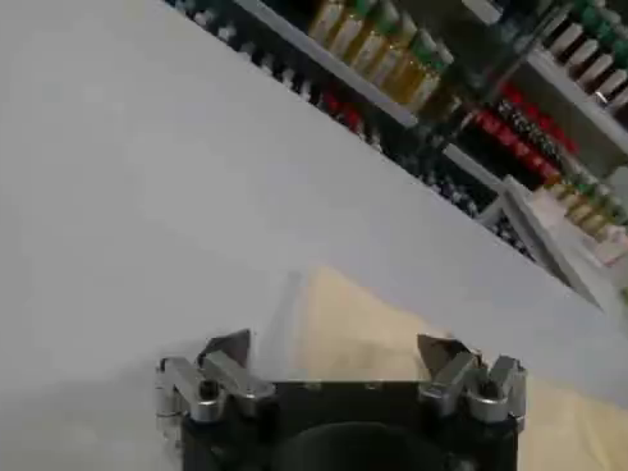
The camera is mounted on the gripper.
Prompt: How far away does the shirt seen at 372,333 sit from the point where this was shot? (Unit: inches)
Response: Approx. 11.9 inches

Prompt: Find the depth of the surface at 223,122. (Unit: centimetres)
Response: Approx. 39.0 centimetres

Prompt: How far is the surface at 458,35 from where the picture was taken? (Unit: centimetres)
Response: Approx. 136.5 centimetres

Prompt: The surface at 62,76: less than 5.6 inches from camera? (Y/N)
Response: N

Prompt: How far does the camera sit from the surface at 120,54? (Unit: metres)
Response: Approx. 0.362 metres

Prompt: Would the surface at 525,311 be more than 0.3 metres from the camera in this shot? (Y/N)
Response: Y

